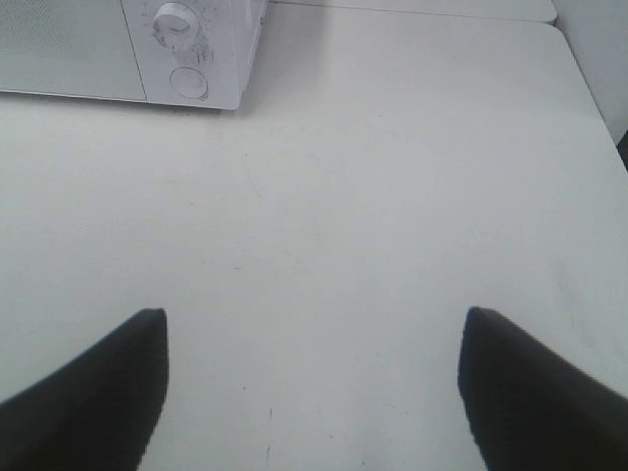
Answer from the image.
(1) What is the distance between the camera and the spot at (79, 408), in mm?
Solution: Estimated at 78 mm.
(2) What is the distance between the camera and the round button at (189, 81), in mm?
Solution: Estimated at 486 mm.
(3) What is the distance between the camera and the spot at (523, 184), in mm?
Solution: Estimated at 491 mm.
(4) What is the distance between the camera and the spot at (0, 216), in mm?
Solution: Estimated at 439 mm.
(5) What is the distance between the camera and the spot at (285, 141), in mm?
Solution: Estimated at 510 mm.
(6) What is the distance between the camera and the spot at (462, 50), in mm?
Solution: Estimated at 623 mm.
